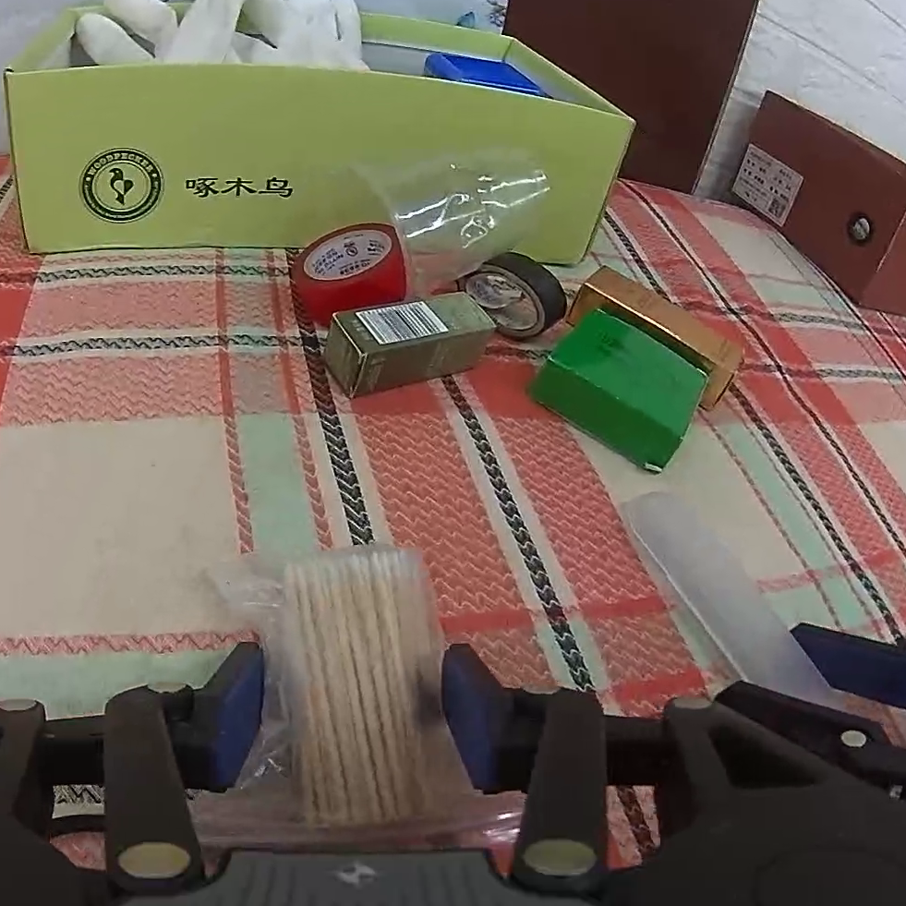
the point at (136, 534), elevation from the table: 0 millimetres.
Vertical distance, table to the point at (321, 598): 27 millimetres.
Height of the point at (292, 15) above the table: 88 millimetres.
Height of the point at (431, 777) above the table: 17 millimetres.
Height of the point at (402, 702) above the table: 23 millimetres.
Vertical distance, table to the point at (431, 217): 49 millimetres.
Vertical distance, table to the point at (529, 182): 60 millimetres.
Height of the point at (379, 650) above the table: 26 millimetres.
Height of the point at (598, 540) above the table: 0 millimetres.
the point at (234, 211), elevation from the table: 19 millimetres.
